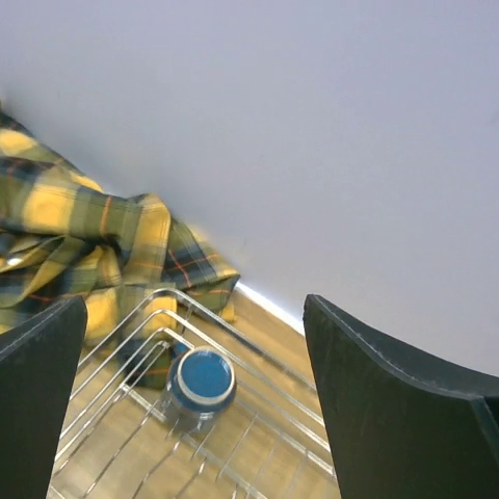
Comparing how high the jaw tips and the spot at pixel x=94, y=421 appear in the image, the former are higher.
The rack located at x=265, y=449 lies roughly 0.338 m from the fingertips.
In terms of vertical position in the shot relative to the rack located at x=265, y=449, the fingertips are further up.
